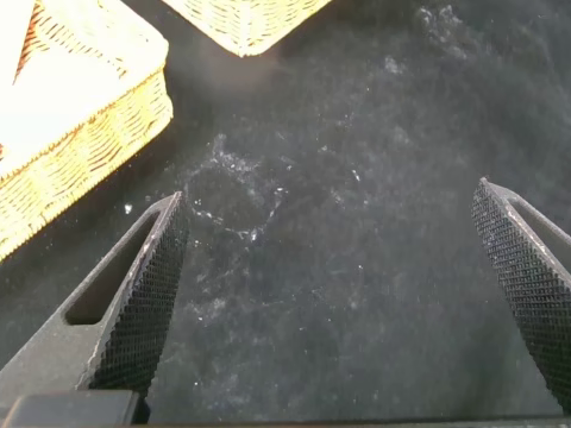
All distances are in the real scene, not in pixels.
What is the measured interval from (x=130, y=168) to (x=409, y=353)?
244 mm

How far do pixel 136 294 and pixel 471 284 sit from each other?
278 millimetres

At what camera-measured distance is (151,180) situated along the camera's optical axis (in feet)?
0.956

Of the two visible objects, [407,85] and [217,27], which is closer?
[217,27]

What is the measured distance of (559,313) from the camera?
7.9cm

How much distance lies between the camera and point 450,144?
0.350 m

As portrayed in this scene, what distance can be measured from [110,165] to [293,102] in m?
0.161

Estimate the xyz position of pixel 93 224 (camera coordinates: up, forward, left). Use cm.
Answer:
(-0.7, 27.0, 13.3)

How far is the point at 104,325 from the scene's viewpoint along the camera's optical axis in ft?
0.239

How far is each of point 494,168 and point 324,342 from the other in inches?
8.98

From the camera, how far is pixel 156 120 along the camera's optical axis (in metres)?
0.299

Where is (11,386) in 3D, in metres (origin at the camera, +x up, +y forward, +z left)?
(-0.028, 0.063, 0.044)

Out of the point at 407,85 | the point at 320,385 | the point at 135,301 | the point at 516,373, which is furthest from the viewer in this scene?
the point at 407,85

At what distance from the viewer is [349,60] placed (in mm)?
378

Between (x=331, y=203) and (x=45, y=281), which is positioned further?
(x=331, y=203)

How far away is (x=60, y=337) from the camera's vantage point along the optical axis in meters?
0.071

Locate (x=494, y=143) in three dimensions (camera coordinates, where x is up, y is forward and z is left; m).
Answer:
(0.068, 0.359, -0.200)

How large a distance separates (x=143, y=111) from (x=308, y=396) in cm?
22.5

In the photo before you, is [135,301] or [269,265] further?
[269,265]

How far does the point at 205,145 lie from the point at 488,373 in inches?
10.68

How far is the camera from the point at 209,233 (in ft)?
0.919

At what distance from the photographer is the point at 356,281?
28.1cm

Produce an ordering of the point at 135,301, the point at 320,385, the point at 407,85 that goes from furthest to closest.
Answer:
the point at 407,85
the point at 320,385
the point at 135,301
